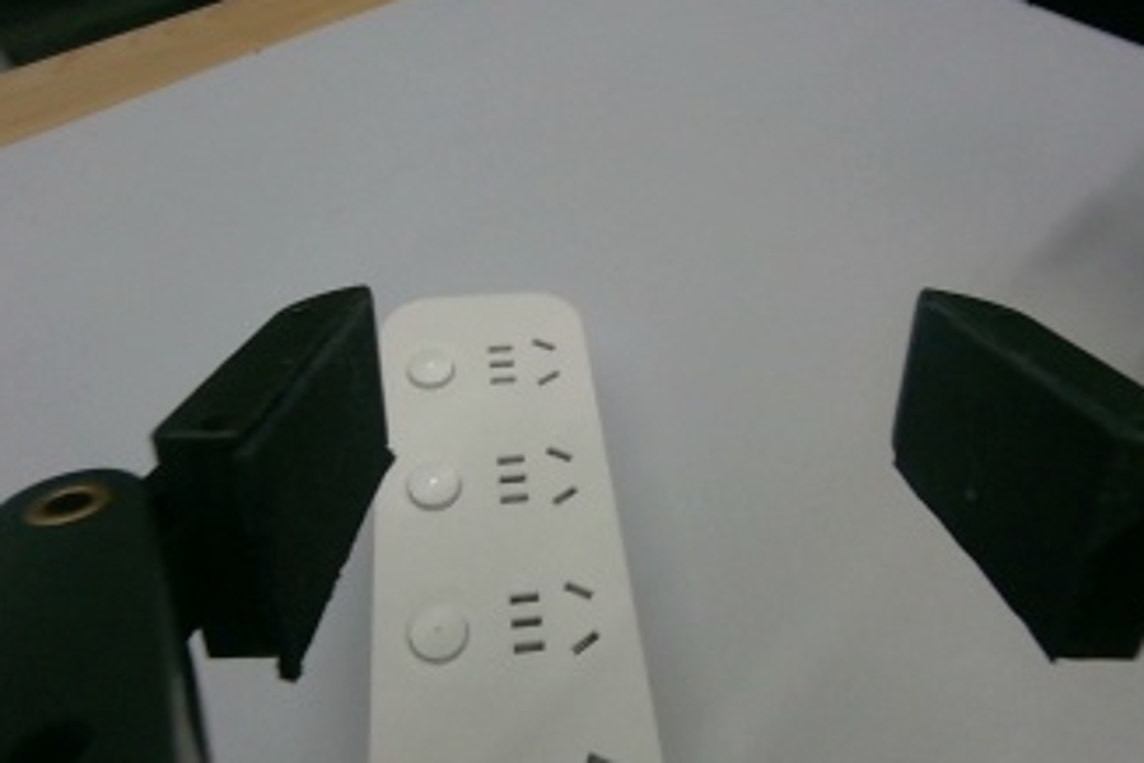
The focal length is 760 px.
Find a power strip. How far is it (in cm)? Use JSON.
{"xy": [512, 708], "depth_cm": 18.1}
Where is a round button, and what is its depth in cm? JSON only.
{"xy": [442, 624], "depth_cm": 19.0}
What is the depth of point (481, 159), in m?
0.359
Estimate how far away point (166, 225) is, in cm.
32.0
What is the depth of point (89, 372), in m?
0.271
